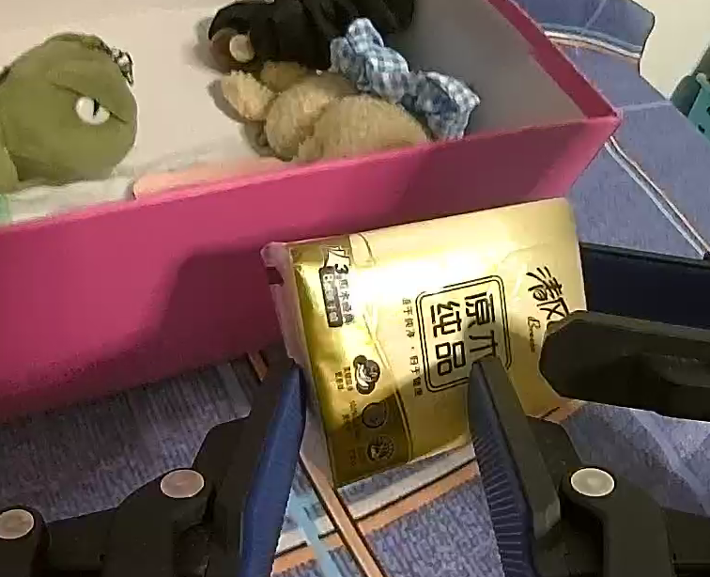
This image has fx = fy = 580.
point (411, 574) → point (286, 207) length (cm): 13
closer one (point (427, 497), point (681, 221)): point (427, 497)
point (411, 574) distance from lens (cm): 19
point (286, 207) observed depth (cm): 15
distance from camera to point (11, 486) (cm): 17
